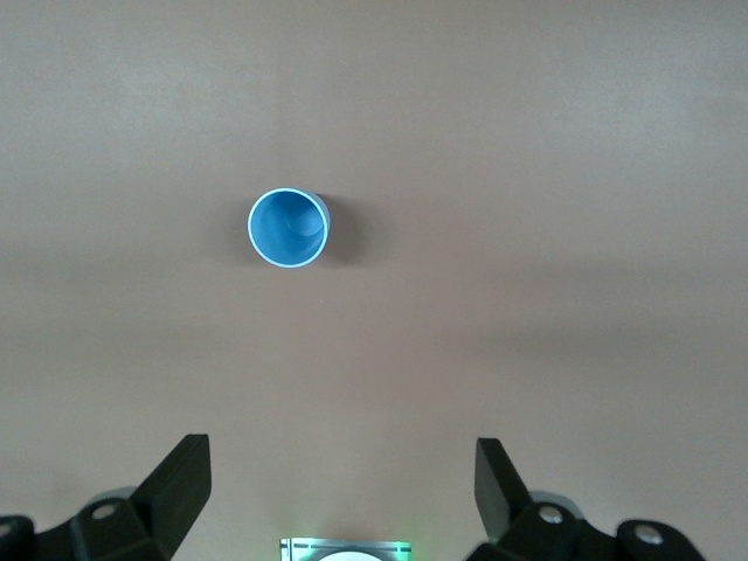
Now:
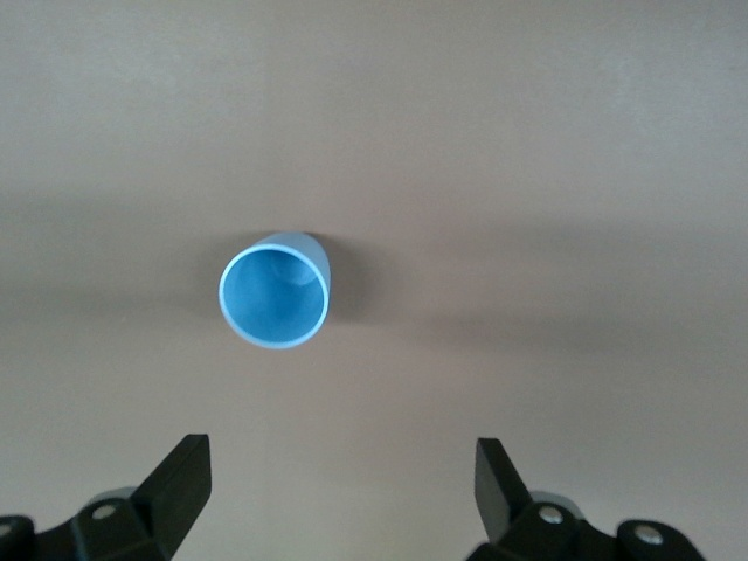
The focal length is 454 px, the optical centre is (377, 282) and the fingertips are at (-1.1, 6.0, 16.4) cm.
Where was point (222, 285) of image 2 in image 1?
[250, 218]
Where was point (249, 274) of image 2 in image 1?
[269, 218]
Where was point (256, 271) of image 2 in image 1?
[274, 218]
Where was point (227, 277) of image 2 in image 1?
[253, 214]
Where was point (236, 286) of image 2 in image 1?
[260, 223]
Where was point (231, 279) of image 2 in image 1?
[257, 216]
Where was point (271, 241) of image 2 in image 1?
[289, 187]
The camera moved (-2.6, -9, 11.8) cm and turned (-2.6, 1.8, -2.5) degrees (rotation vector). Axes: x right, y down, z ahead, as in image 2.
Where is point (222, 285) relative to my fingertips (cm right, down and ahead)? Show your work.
Match in image 1: (250, 218)
Lens distortion: small
Corrected for the turn = (250, 218) rotated by (2.6, -1.8, 2.5) degrees = (237, 190)
Shift in y = 190 − 285 = -95 px
Pixels from centre = 190 − 282 = -92 px
Depth = (focal length × move down − pixels from centre × move ahead) / shift = (454 × (-9) − (-92) × 11.8) / (-95) = (-4086 − (-1085.6)) / (-95) = -3000.4 / (-95) = 31.6 cm
Right of the camera = (x − centre x) × depth / focal length = (222 − 377) × 31.6 / 454 = -10.8 cm
Down from the camera = (y − centre y) × depth / focal length = (285 − 282) × 31.6 / 454 = 0.2 cm
From the fingertips = (right, down, depth) − fingertips = (-10.8, 0.2, 31.6) − (-1.1, 6.0, 16.4) = (-9.7, -5.8, 15.2) cm
Would the fingertips close on that exact spot? no
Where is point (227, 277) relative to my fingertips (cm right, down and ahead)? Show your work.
Match in image 1: (253, 214)
Lens distortion: small
Corrected for the turn = (253, 214) rotated by (2.6, -1.8, 2.5) degrees = (240, 186)
Shift in y = 186 − 277 = -91 px
Pixels from centre = 186 − 282 = -96 px
Depth = (focal length × move down − pixels from centre × move ahead) / shift = (454 × (-9) − (-96) × 11.8) / (-91) = (-4086 − (-1132.8)) / (-91) = -2953.2 / (-91) = 32.5 cm
Right of the camera = (x − centre x) × depth / focal length = (227 − 377) × 32.5 / 454 = -10.7 cm
Down from the camera = (y − centre y) × depth / focal length = (277 − 282) × 32.5 / 454 = -0.4 cm
From the fingertips = (right, down, depth) − fingertips = (-10.7, -0.4, 32.5) − (-1.1, 6.0, 16.4) = (-9.6, -6.4, 16.1) cm
Would the fingertips close on that exact spot? no
